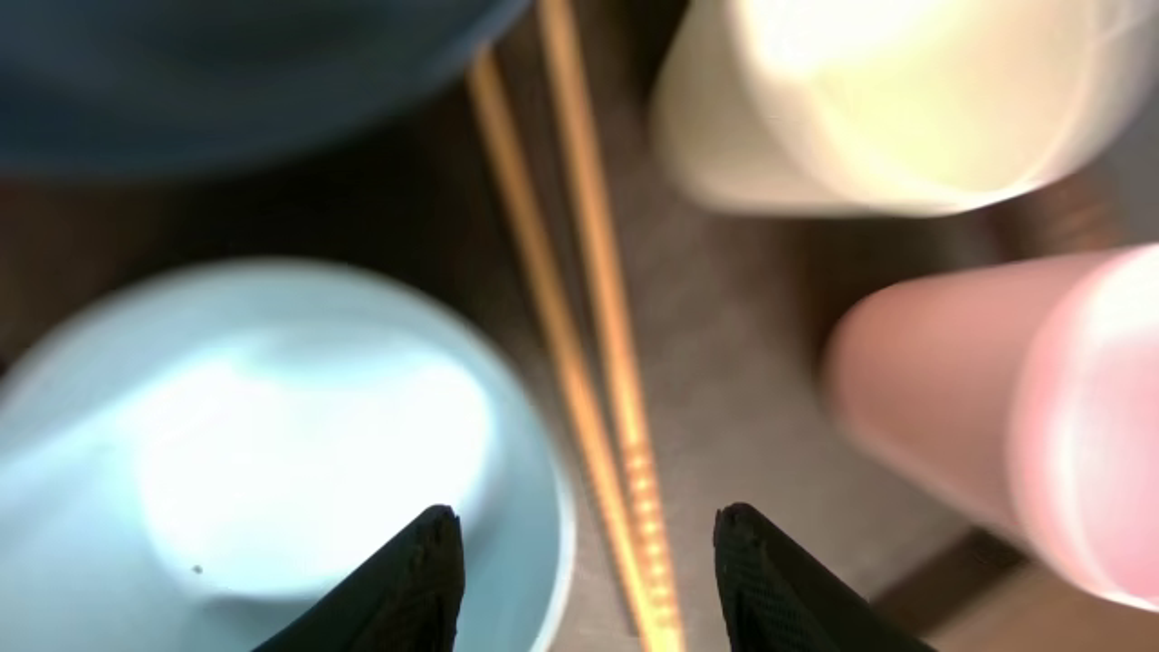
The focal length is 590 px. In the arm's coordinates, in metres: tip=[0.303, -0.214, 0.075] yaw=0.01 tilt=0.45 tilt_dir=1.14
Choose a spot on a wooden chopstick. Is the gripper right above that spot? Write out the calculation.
Wooden chopstick: at (641, 479)
Where the gripper would land: (544, 463)
Error right in the picture ≈ 0.036 m
Error up in the picture ≈ -0.017 m
Picture right, in the arm's axes = (cos(yaw), sin(yaw)) = (cos(0.01), sin(0.01)) = (1.000, 0.010)
Picture up, in the arm's axes = (-sin(yaw), cos(yaw)) = (-0.010, 1.000)
Move = error right × picture right + error up × picture up = 0.036 × (1.000, 0.010) + (-0.017) × (-0.010, 1.000) = (0.036, -0.017) m
Goal = tip + move = (0.303, -0.214) + (0.036, -0.017) = (0.339, -0.231) m
Distance to move = √(0.036² + (-0.017)²) = 0.040 m
Lined up (within 0.02 m)? 0.040 ≥ 0.02, so no
